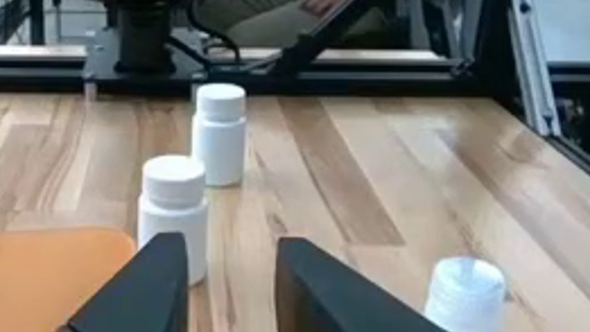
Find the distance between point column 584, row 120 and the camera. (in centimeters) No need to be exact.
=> 83
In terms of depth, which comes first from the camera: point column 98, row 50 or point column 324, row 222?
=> point column 324, row 222
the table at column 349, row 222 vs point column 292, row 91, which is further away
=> point column 292, row 91
